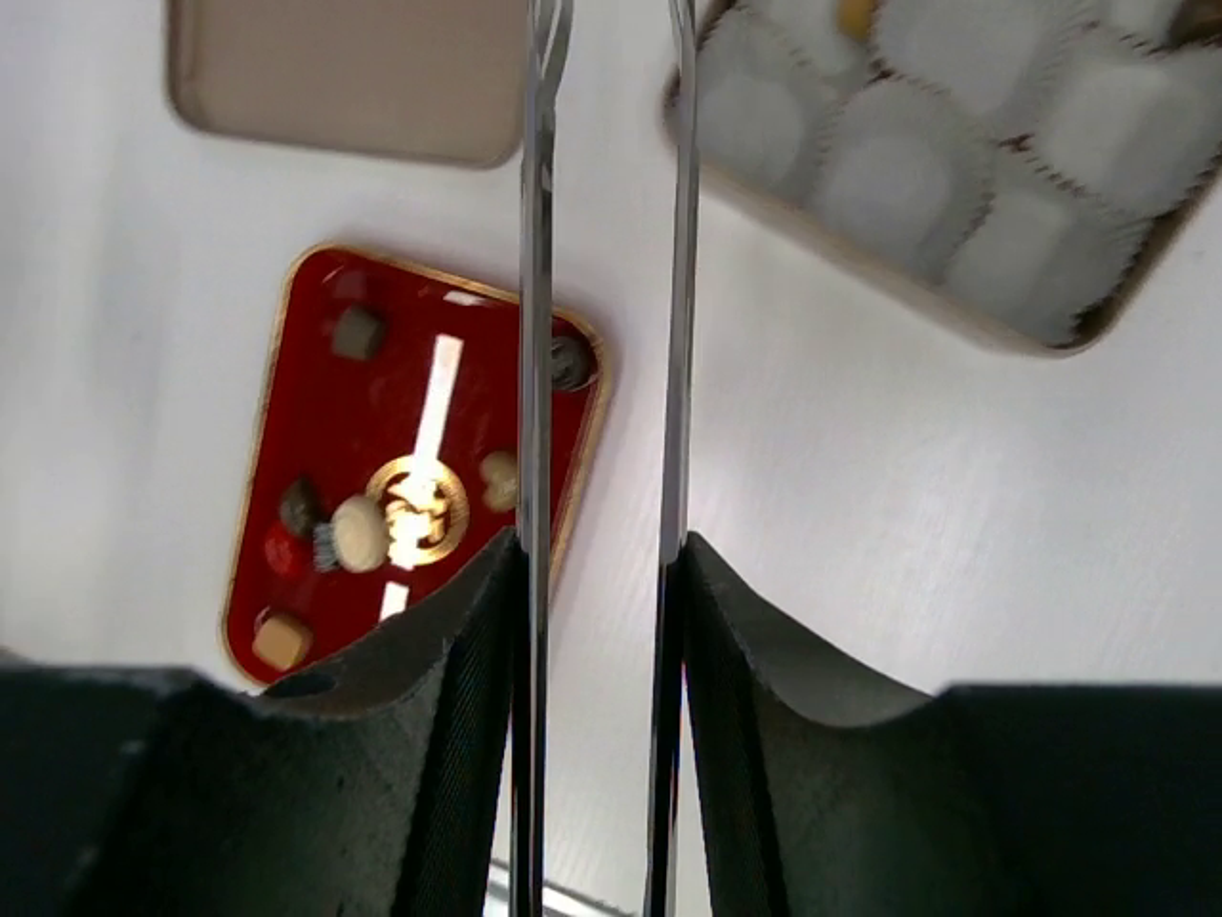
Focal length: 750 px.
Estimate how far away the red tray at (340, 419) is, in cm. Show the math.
Actual size ≈ 11.9 cm
Edge pixels: (254, 456), (481, 499)
Apparent size = √((481 - 254)² + (499 - 456)²) = 231 px
Distance = focal length × actual size / apparent size = 750 × 11.9 / 231 = 38.6 cm
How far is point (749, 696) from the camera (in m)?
0.07
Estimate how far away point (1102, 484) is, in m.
0.32
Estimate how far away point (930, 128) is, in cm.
28.9
